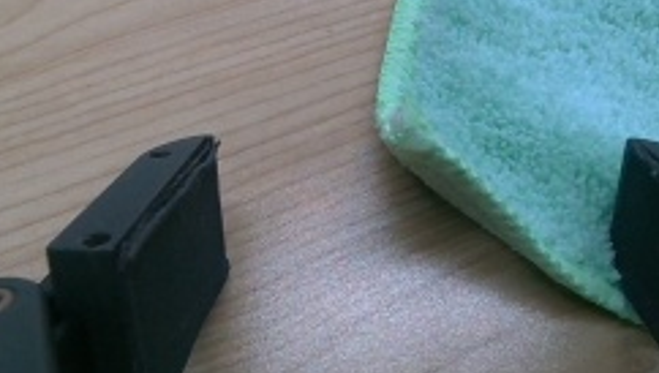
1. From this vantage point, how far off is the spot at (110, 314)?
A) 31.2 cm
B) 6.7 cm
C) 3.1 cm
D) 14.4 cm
B) 6.7 cm
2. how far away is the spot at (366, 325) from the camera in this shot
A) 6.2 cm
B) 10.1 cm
B) 10.1 cm
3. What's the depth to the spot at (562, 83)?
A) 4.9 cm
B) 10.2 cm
B) 10.2 cm
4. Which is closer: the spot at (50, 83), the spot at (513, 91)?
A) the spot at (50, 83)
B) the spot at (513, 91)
B) the spot at (513, 91)
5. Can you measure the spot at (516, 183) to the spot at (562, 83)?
2.2 cm
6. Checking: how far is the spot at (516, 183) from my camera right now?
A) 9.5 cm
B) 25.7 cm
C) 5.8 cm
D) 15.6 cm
A) 9.5 cm
